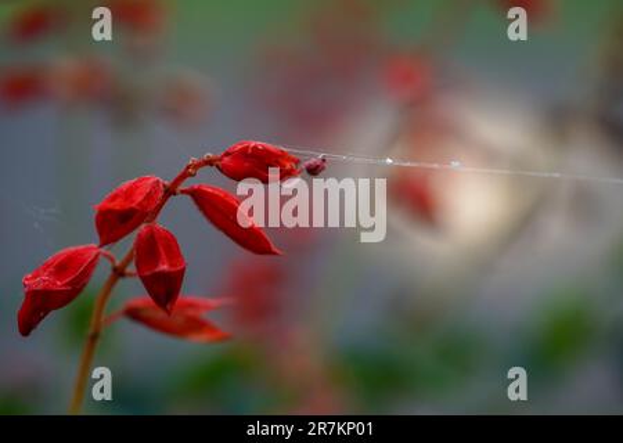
distance camera to the flower stem at (111, 285) = 11.7 inches
camera-to-cluster of red flowers at (159, 244) distance = 11.2 inches
measured distance the flower stem at (111, 285) to the cluster of red flowers at (159, 244) = 0.7 inches
distance camera to the spot at pixel (116, 204) = 11.0 inches
the spot at pixel (76, 258) distance from viewpoint = 11.5 inches
the spot at pixel (116, 204) → the spot at pixel (170, 267) length = 0.6 inches
camera-to-spot at pixel (245, 159) distance = 11.2 inches
camera depth of the spot at pixel (170, 267) = 11.0 inches
